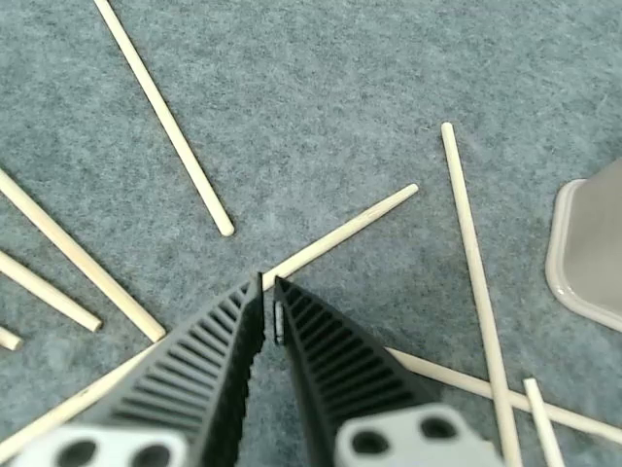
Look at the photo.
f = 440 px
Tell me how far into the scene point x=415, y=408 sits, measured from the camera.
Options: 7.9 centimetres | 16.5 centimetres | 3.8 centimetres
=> 7.9 centimetres
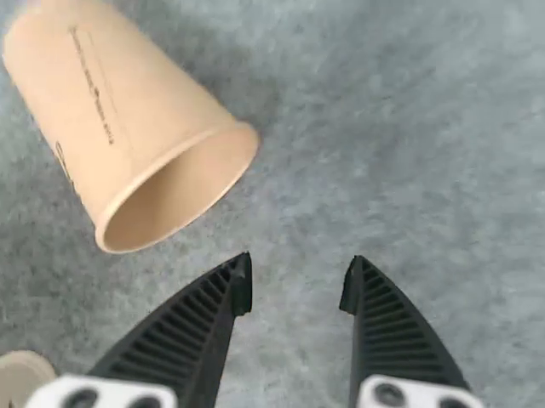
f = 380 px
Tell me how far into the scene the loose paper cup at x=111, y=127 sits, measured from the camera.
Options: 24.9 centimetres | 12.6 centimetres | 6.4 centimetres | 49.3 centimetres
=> 12.6 centimetres
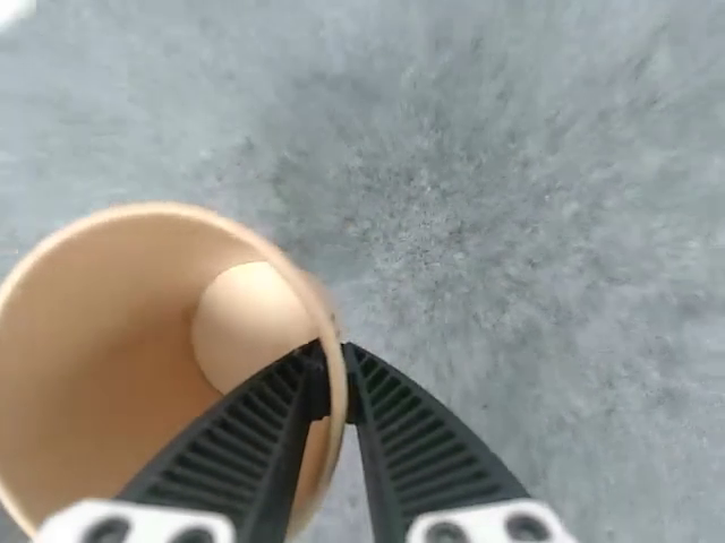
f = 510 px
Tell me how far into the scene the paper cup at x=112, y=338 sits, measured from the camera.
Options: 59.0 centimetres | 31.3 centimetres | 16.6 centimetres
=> 16.6 centimetres
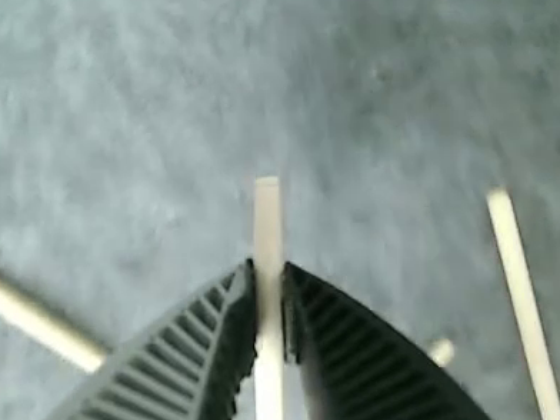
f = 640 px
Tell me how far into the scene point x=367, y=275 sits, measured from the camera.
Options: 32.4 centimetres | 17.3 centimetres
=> 17.3 centimetres
